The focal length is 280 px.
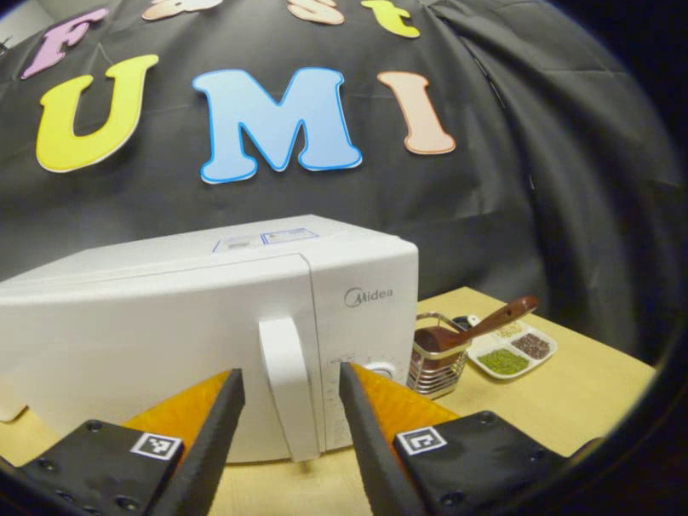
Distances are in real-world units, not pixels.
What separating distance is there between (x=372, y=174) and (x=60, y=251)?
744 mm

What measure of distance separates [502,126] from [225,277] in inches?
40.49

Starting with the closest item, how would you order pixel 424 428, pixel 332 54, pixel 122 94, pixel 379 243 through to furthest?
pixel 424 428 → pixel 379 243 → pixel 122 94 → pixel 332 54

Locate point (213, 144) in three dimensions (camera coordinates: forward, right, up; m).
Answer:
(0.457, -0.254, 0.263)

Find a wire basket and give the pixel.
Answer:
[438,361]

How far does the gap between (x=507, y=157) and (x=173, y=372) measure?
1.010m

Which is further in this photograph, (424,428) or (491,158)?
(491,158)

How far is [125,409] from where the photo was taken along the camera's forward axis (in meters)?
0.128

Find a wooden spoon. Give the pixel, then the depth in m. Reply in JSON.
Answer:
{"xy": [490, 323], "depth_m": 0.261}

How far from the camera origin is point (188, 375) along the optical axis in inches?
5.59

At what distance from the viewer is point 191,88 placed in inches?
15.83

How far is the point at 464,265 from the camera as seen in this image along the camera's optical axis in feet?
2.300

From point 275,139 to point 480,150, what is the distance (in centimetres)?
60.5

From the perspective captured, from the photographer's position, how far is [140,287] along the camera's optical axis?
121mm

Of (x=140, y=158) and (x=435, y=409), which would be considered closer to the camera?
(x=435, y=409)

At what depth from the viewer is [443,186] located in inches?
25.89

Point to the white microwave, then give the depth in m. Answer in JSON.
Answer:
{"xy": [150, 335], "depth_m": 0.127}

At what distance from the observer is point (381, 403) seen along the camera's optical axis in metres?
0.103

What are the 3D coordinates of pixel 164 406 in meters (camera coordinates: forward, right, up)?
(0.083, -0.073, -0.077)

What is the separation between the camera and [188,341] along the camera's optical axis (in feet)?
0.448
